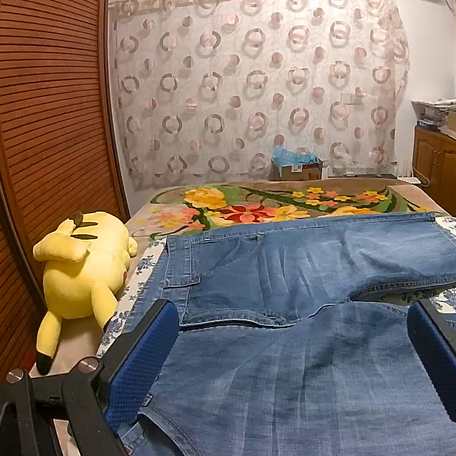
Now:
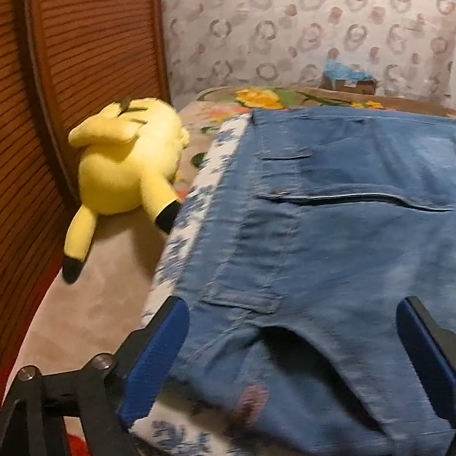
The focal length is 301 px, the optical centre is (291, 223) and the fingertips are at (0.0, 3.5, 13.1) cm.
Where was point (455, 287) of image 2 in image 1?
[271, 393]
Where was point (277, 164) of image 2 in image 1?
[174, 292]
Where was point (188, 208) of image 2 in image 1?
[111, 329]
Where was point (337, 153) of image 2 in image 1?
[223, 277]
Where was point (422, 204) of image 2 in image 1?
[271, 322]
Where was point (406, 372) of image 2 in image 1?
[222, 449]
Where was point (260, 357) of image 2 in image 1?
[137, 431]
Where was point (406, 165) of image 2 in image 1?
[279, 282]
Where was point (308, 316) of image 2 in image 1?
[157, 409]
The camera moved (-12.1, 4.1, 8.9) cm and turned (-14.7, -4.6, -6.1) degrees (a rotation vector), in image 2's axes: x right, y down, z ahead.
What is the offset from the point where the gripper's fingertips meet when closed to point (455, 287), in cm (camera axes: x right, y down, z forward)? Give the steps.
Match in image 1: (271, 393)
Lens distortion: too large to triangulate
Estimated depth ~ 17.8 cm
Right of the camera ~ 11.0 cm
Down from the camera ~ 4.3 cm
From the fingertips = (right, down, depth) - fingertips = (11.0, 4.3, 17.8) - (0.0, 3.5, 13.1) = (11.0, 0.8, 4.7) cm
Is that point where the fingertips would close? no
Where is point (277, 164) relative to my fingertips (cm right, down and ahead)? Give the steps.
Match in image 1: (174, 292)
Lens distortion: too large to triangulate
Estimated depth ~ 32.7 cm
Right of the camera = (x - centre x) * depth / focal length = (277 - 291) * 32.7 / 301 = -1.5 cm
Down from the camera = (y - centre y) * depth / focal length = (164 - 223) * 32.7 / 301 = -6.4 cm
From the fingertips = (right, down, depth) - fingertips = (-1.5, -6.4, 32.7) - (0.0, 3.5, 13.1) = (-1.5, -9.9, 19.6) cm
Is that point where the fingertips would close? no
